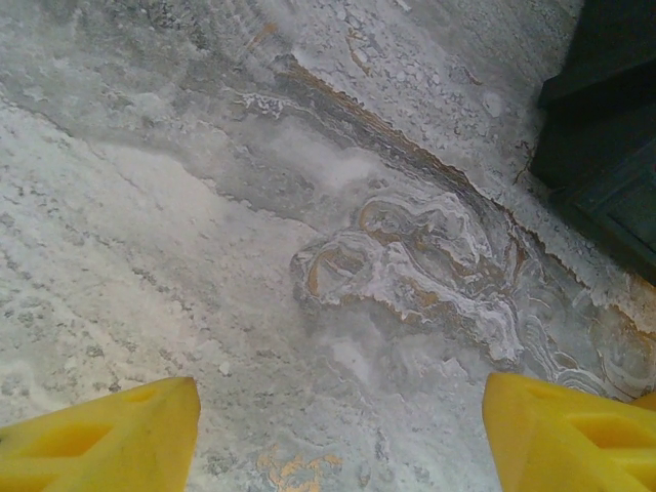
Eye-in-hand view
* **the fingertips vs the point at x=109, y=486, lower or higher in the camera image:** higher
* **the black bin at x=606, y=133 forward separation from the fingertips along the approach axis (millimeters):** 83
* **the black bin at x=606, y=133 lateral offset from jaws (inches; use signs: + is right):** 3.9
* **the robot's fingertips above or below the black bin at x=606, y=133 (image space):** below
